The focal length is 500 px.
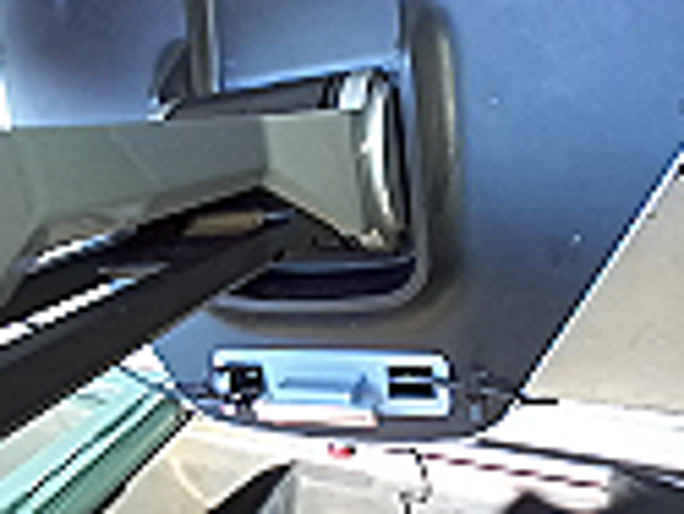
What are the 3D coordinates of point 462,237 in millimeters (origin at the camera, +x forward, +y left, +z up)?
(357, -89, 14)

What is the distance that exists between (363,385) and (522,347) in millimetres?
144

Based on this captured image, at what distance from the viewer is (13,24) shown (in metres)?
0.52

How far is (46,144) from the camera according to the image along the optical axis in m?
0.14

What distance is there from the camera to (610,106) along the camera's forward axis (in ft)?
1.02

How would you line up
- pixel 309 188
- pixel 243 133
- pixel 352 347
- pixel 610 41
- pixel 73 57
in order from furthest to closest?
pixel 73 57 > pixel 352 347 > pixel 610 41 > pixel 309 188 > pixel 243 133

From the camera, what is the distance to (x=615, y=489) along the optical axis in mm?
93

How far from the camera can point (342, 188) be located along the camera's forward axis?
0.957ft

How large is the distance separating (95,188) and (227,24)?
13.95 inches

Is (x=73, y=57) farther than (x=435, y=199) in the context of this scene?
Yes

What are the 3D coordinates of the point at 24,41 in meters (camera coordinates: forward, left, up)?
(0.519, 0.311, 0.214)

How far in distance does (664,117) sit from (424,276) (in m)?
0.19

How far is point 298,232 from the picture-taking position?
0.27m

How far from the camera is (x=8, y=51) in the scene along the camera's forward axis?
0.53 meters

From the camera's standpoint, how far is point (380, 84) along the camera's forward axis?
317 millimetres

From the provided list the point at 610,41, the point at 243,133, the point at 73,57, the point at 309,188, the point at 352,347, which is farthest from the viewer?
the point at 73,57

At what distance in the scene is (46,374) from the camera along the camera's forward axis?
0.15 m

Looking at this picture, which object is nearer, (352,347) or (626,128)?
(626,128)

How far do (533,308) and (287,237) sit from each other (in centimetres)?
19.6

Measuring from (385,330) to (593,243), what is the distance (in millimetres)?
171

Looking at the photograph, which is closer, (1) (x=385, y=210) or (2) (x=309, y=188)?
(2) (x=309, y=188)

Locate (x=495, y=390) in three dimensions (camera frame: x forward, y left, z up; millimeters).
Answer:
(382, -121, -106)

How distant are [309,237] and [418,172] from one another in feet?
0.36
